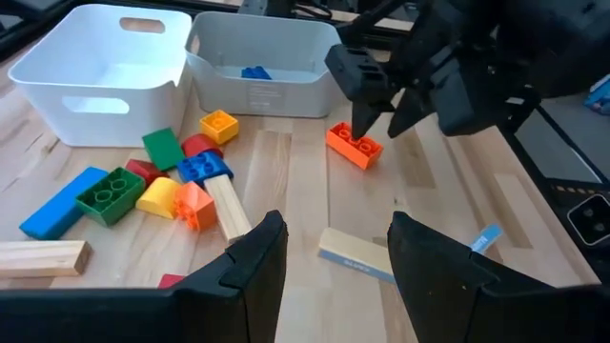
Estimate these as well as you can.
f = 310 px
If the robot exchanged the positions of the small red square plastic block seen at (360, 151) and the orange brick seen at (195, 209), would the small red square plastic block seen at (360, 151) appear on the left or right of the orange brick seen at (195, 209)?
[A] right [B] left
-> B
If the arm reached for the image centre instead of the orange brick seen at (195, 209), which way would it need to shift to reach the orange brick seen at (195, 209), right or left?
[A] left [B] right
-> A
